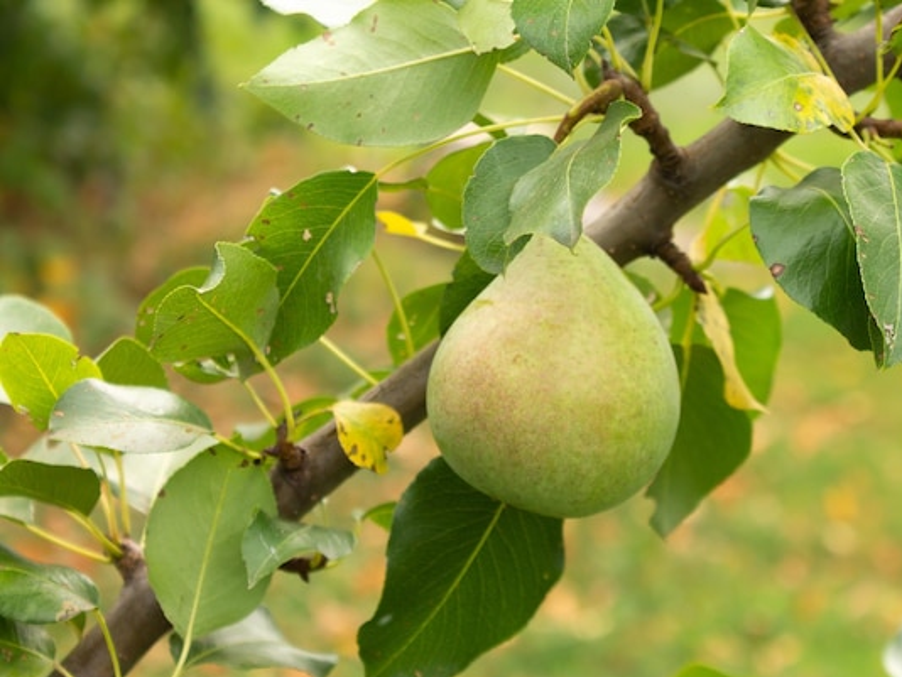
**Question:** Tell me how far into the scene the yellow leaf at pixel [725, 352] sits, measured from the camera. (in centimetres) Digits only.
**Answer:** 63.2

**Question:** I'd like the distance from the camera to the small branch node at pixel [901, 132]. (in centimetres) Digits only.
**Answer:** 59.9

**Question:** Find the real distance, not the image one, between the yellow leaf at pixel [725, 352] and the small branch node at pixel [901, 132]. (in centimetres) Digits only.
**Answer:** 8.9

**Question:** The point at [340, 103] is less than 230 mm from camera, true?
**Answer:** No

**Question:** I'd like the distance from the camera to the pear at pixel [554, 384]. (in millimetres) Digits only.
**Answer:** 556

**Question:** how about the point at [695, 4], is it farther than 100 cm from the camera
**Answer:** No

